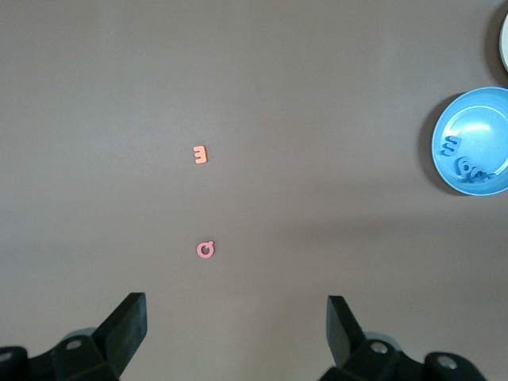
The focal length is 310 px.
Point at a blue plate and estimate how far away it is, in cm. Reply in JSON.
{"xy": [470, 138], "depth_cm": 58.5}
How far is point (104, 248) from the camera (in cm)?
61.9
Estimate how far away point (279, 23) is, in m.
0.566
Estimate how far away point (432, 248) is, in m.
0.614
